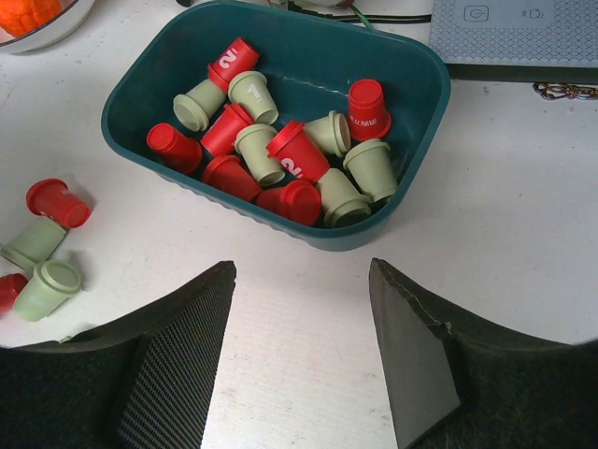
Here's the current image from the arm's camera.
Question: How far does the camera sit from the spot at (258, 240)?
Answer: 29.1 cm

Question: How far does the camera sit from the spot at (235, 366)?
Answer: 25.8 cm

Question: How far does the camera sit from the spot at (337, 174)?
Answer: 26.9 cm

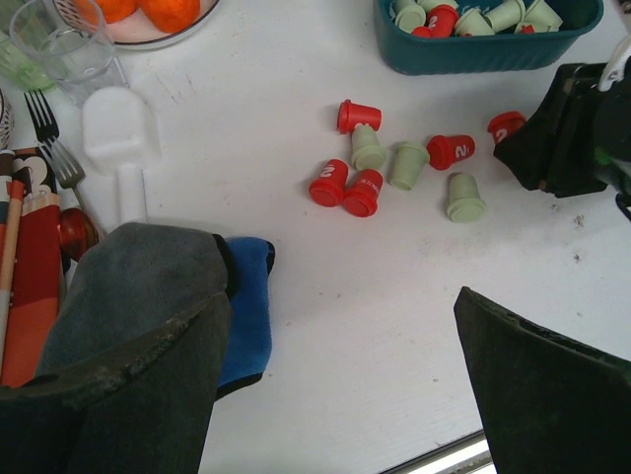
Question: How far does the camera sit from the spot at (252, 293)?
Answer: 34.6 cm

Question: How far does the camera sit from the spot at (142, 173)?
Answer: 41.0 cm

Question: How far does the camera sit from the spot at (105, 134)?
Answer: 38.2 cm

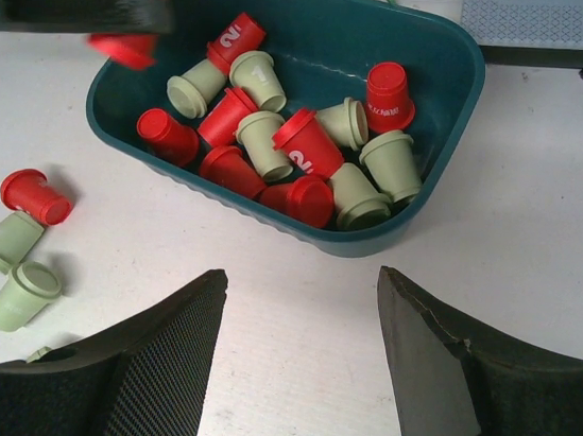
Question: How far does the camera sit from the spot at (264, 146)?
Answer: 28.8 cm

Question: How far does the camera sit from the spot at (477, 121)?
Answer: 29.7 cm

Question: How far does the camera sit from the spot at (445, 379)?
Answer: 7.8 cm

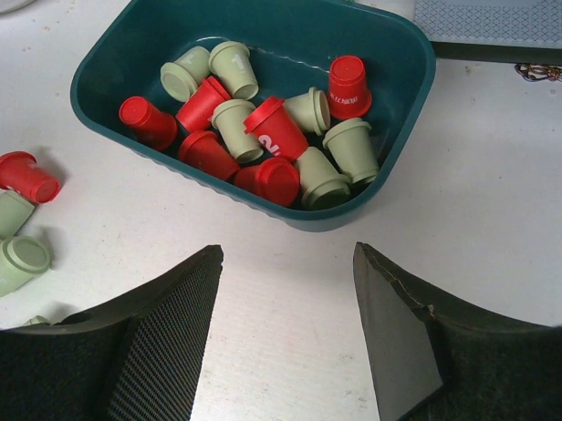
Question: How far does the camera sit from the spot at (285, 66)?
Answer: 32.0 cm

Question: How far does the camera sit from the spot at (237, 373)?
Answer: 24.0 cm

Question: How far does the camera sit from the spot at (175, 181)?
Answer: 30.0 cm

